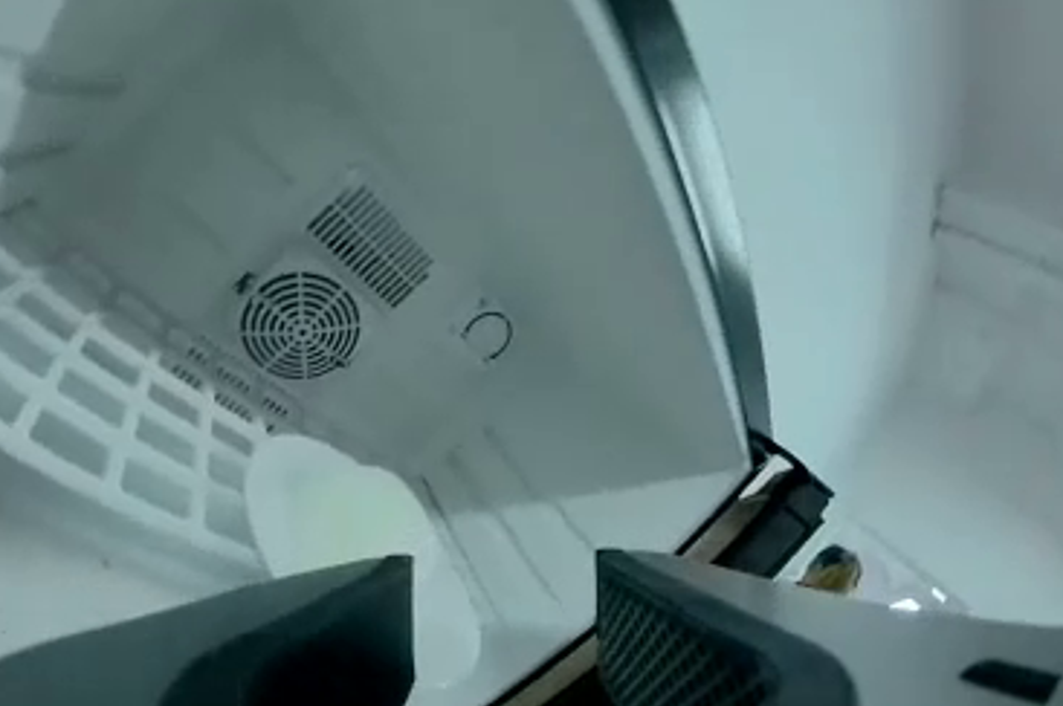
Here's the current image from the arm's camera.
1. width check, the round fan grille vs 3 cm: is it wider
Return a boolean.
true
